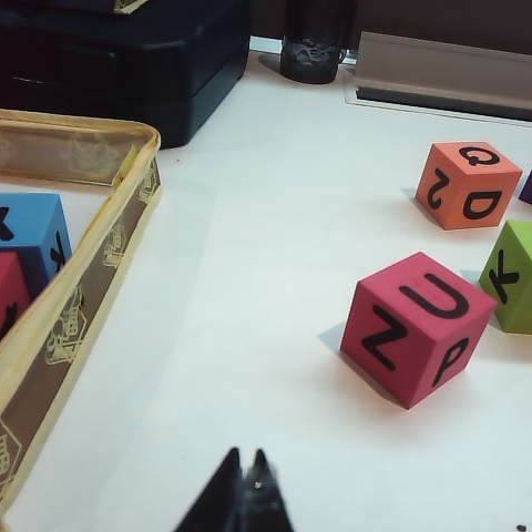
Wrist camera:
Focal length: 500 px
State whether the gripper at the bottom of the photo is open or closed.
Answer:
Closed, or nearly so
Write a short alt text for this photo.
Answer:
Colourful lettered blocks sit on a white table beside a yellow-trimmed container, with dark gripper tips in the foreground.
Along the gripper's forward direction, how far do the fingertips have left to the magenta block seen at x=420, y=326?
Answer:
About 12.4 centimeters
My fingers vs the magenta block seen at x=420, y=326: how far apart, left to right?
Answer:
Right 6.6 centimeters
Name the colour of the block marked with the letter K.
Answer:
Lime green
